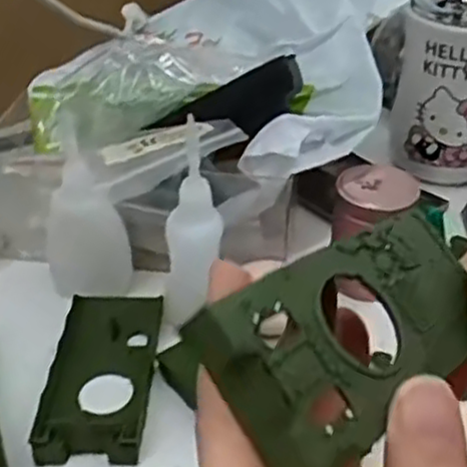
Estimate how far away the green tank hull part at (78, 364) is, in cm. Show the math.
Edges: (93, 298), (64, 464)
Physical size ≈ 8.1 cm
Apparent size = √((93 - 64)² + (464 - 298)²) = 169 px
Focal length ≈ 750 px
Distance from the camera = focal length · physical size / apparent size = 750 · 8.1 / 169 = 35.9 cm
